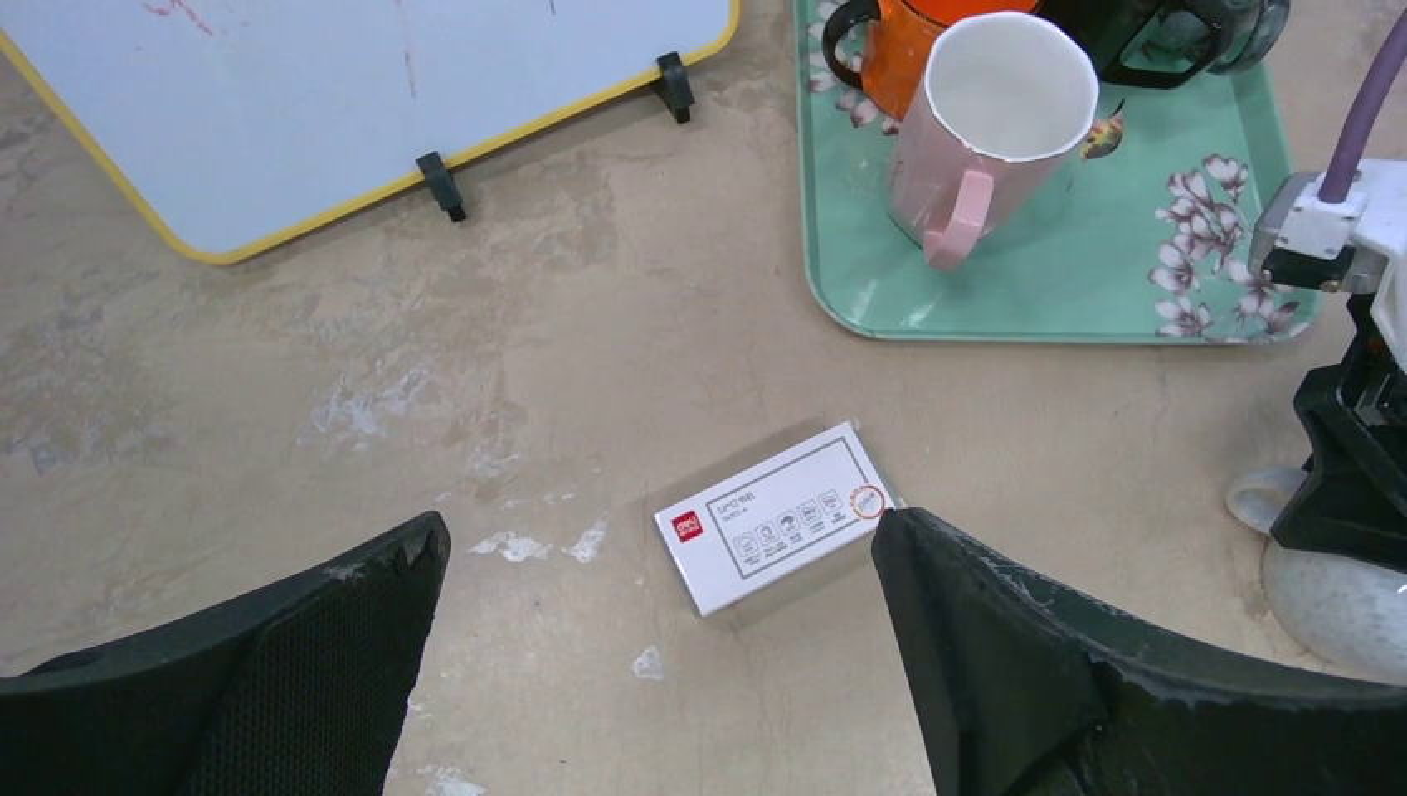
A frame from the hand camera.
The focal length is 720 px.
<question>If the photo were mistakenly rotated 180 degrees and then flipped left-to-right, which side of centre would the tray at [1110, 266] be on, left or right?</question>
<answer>right</answer>
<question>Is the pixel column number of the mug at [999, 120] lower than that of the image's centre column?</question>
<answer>no</answer>
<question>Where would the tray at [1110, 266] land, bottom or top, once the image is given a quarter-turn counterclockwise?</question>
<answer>top</answer>
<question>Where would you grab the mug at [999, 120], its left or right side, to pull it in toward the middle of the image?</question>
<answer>left</answer>
